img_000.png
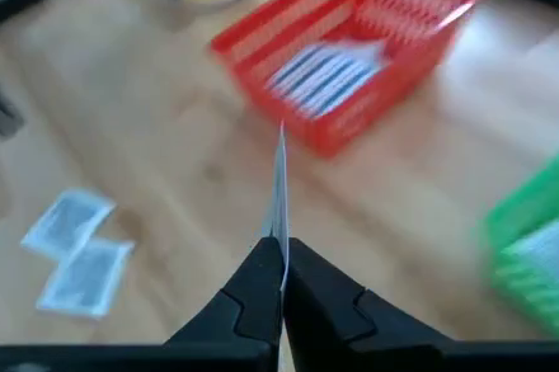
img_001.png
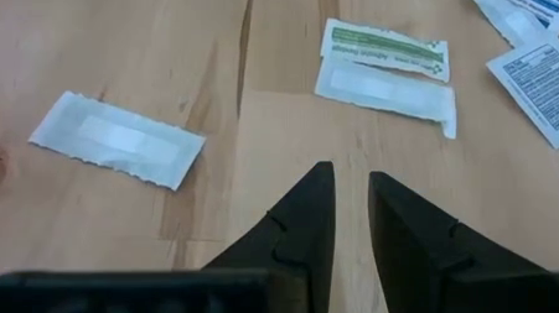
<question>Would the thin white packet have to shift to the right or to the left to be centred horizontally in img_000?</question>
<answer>right</answer>
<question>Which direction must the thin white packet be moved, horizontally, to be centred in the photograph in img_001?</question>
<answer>right</answer>
